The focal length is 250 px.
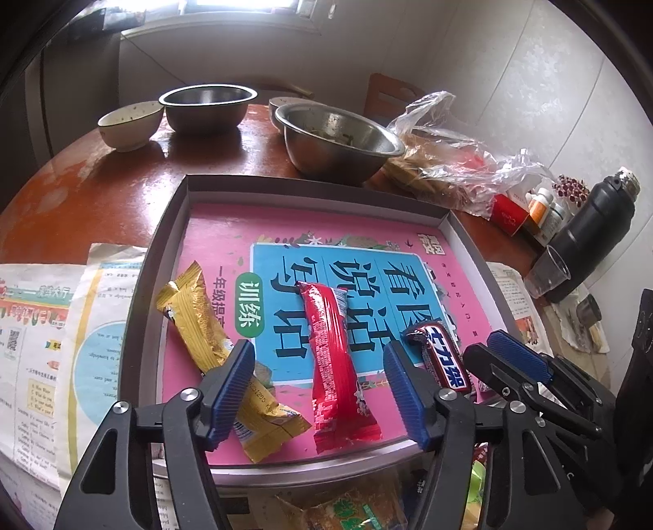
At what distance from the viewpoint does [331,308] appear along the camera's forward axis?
154 mm

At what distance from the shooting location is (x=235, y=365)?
0.299 feet

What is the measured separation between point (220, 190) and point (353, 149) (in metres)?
0.138

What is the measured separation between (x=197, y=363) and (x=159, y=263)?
81mm

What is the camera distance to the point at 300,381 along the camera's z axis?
0.146m

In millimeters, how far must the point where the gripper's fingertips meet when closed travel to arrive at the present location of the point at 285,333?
40

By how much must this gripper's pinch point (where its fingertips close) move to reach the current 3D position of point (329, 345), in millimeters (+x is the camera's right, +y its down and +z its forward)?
(5, 2, 6)

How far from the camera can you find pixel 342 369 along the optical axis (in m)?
0.127

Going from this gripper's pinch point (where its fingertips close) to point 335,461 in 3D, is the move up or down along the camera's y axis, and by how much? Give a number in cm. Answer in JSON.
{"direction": "down", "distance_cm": 7.0}

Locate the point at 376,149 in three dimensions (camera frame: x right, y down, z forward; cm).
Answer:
(7.9, -18.6, 31.9)

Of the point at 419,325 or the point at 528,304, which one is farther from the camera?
the point at 528,304

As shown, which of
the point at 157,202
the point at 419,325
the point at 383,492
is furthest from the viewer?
the point at 157,202

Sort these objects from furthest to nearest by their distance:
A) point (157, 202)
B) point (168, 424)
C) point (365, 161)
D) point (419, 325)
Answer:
point (365, 161)
point (157, 202)
point (419, 325)
point (168, 424)

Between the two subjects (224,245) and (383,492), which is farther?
(224,245)

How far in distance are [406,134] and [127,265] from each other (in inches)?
14.68

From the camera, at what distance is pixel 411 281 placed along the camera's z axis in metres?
0.226

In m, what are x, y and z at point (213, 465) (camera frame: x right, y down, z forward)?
(-0.059, 0.102, 0.101)

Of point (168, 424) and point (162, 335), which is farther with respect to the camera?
point (162, 335)

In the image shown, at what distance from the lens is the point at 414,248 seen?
0.842 ft

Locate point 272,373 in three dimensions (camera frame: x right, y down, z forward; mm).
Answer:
(-30, 57, 144)

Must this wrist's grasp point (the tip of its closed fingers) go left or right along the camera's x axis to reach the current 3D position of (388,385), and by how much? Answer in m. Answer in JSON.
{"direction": "right", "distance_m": 0.046}

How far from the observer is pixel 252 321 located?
16.1 centimetres

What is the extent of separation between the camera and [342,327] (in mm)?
145

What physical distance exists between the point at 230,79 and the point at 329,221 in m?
1.094

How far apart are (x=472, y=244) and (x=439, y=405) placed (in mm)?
238

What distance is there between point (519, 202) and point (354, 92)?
1.039 m

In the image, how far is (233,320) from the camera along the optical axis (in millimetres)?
157
